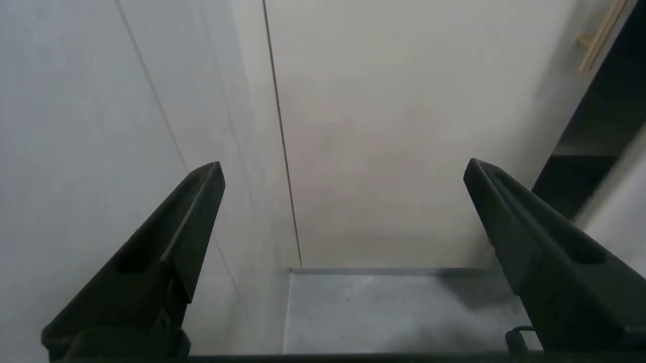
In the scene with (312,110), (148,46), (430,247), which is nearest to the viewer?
(148,46)

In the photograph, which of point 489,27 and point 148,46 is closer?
point 148,46

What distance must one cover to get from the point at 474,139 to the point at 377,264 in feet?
1.161

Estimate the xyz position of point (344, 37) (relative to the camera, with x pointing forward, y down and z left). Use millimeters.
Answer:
(397, -181, -28)

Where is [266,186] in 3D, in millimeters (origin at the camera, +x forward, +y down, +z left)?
(552, -2, 91)

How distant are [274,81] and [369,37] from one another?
135mm

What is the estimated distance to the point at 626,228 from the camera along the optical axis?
1.758 feet

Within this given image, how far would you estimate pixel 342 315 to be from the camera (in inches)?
28.39

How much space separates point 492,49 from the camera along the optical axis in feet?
1.313

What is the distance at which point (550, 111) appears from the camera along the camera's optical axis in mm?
457

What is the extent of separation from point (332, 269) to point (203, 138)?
21.98 inches

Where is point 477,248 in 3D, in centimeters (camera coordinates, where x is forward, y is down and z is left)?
(68.2, 12.8, -32.6)

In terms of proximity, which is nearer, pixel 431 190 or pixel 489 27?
pixel 489 27

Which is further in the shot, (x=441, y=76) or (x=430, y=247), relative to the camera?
(x=430, y=247)

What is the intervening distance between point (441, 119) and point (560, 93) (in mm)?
157

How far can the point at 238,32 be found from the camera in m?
0.396

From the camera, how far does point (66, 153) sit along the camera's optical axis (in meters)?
0.133

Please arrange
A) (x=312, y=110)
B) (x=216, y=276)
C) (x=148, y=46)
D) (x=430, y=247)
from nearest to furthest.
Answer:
1. (x=148, y=46)
2. (x=216, y=276)
3. (x=312, y=110)
4. (x=430, y=247)

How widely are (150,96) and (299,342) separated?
61.7 centimetres

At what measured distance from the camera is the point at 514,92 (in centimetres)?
43.8

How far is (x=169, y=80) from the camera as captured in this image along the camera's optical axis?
219 mm

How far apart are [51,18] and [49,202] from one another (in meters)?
0.071

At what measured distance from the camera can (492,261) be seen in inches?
28.47
